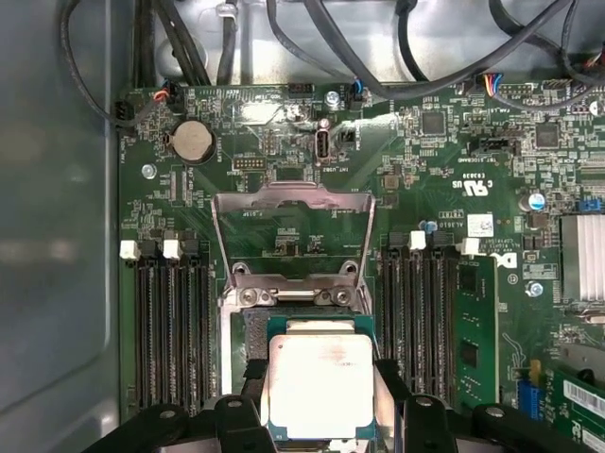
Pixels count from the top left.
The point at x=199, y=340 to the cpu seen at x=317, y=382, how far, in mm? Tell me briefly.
Between the point at x=199, y=340 and the cpu seen at x=317, y=382, the distance is 67 mm.
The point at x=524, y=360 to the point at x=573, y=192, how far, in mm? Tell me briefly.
Between the point at x=524, y=360 and the point at x=573, y=192, the distance is 89 mm.
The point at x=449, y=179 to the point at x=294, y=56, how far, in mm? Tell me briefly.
Between the point at x=449, y=179 and the point at x=294, y=56, the distance is 108 mm.
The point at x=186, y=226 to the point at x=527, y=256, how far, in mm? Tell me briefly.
Between the point at x=186, y=226 and the point at x=527, y=256, the distance is 174 mm.
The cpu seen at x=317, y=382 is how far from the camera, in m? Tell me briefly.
In this image, the depth of the cpu seen at x=317, y=382 is roughly 0.154 m.
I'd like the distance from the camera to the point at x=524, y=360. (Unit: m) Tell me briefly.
Seen from the camera, the point at x=524, y=360 lies at a depth of 0.187 m.
